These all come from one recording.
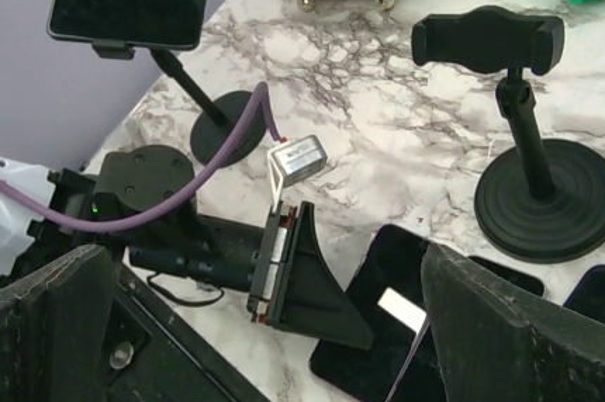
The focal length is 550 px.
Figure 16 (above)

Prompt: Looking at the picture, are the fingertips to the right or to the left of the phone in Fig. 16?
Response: right

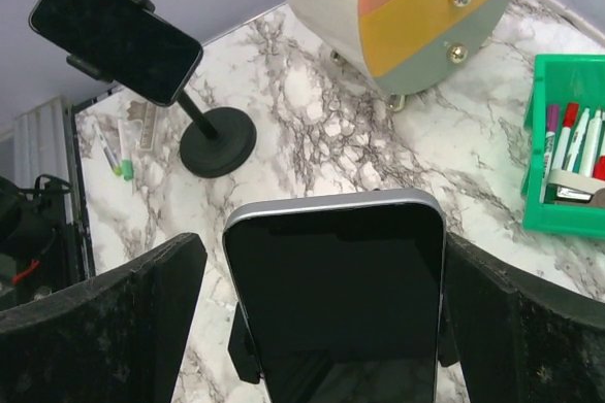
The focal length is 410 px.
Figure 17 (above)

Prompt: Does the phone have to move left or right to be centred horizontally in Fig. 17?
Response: right

